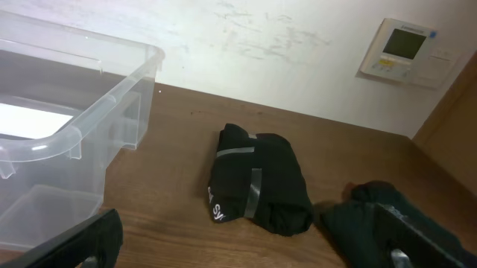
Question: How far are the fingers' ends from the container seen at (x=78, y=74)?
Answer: 41cm

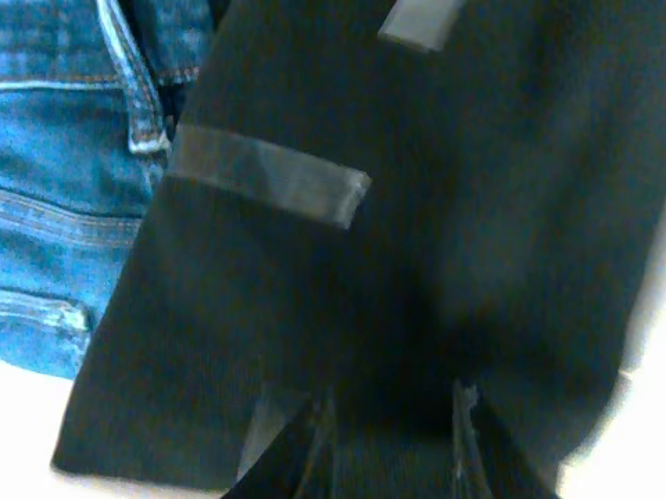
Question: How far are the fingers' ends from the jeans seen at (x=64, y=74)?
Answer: 14cm

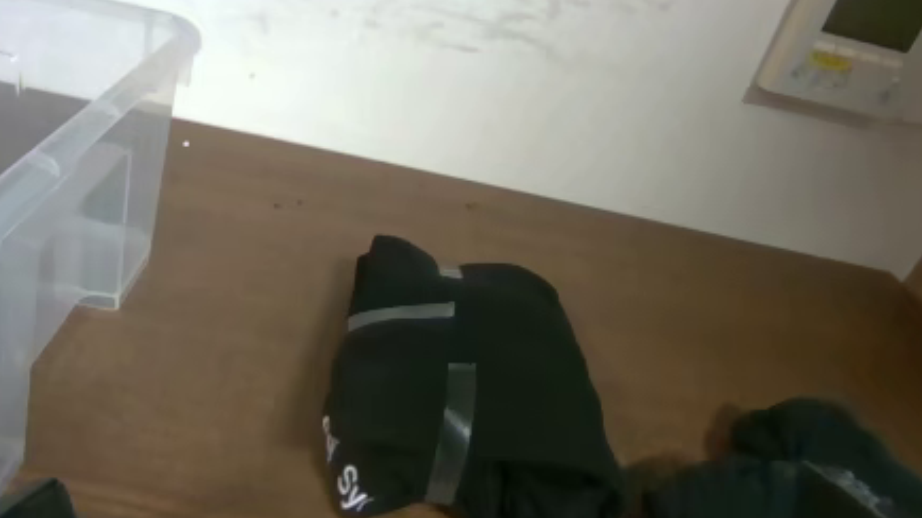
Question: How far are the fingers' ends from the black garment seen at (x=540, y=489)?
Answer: 21cm

